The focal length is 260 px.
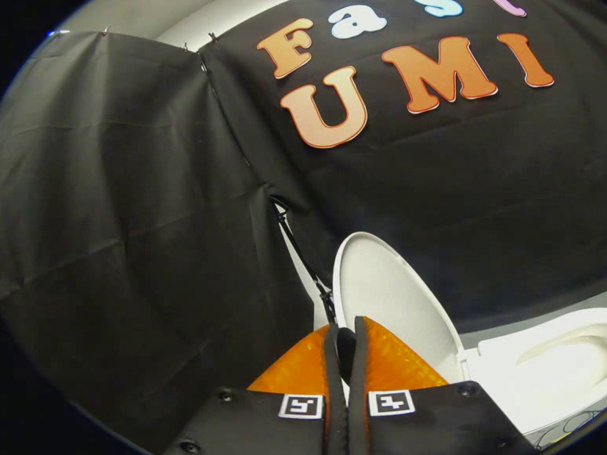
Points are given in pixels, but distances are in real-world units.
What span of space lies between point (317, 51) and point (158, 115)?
693 mm

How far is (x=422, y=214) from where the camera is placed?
950 mm

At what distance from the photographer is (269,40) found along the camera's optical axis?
875 mm

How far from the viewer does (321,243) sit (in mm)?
1270

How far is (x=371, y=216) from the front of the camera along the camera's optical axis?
3.449ft

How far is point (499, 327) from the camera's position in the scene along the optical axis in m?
1.016

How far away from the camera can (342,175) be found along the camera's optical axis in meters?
1.018

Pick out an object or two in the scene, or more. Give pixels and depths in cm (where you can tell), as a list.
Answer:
- open seat (566, 368)
- black cloth (135, 227): 62.9 cm
- white toilet lid (390, 298)

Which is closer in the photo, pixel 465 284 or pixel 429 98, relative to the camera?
pixel 429 98

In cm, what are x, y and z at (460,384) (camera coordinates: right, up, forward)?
(5.0, -6.4, 5.9)

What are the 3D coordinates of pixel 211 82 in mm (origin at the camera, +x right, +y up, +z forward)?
(-487, 789, 1005)

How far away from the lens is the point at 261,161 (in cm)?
108.7

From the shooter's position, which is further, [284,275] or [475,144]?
[284,275]

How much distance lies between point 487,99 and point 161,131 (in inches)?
47.52

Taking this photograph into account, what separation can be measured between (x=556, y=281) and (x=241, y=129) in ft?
5.633

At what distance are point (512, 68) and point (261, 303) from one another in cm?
146.6

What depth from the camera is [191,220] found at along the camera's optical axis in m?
0.797

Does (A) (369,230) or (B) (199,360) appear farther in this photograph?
(A) (369,230)
